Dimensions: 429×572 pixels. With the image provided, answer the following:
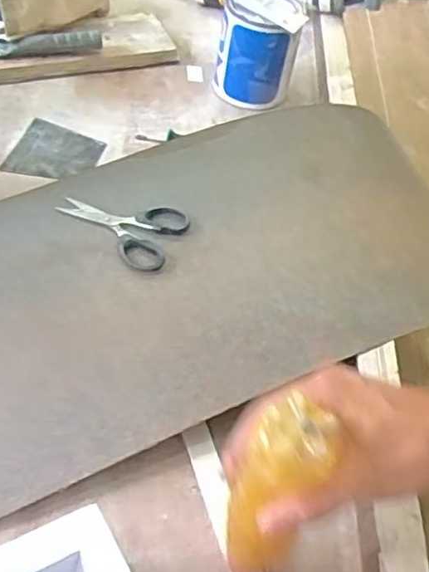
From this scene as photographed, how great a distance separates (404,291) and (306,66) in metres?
0.430

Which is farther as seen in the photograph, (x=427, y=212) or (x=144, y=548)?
(x=427, y=212)

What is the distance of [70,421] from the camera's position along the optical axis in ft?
1.642

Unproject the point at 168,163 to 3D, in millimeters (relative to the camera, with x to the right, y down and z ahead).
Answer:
(-46, -123, 644)

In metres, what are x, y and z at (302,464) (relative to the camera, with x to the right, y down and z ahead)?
(0.047, 0.094, 0.354)

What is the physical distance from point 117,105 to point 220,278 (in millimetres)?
307

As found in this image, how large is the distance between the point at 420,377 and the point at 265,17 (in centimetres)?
59.0

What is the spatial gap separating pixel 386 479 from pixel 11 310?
13.06 inches

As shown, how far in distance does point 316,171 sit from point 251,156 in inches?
2.89

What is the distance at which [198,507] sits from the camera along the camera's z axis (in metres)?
0.498

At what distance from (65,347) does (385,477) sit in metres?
0.278

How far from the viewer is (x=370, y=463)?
1.203 ft

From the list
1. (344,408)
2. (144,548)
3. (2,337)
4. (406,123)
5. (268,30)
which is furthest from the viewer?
(406,123)

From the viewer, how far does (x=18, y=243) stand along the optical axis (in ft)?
1.907

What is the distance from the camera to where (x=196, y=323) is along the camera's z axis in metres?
0.553

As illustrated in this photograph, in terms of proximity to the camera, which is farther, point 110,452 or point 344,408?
point 110,452

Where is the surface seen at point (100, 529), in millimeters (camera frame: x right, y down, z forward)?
(-65, 138, 380)

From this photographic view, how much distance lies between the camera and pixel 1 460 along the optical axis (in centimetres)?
48.1

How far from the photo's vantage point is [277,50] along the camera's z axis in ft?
2.467

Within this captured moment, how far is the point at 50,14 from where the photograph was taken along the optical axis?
2.570ft

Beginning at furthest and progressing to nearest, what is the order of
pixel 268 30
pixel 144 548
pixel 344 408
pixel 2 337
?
pixel 268 30
pixel 2 337
pixel 144 548
pixel 344 408

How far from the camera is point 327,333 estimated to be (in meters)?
0.563
